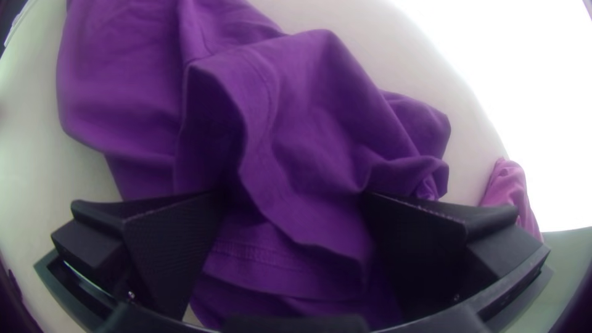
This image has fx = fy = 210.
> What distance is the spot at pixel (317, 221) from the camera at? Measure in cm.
roughly 9.2 cm
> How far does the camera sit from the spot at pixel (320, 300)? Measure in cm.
roughly 8.2 cm
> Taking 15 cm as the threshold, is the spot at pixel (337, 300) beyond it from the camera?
no
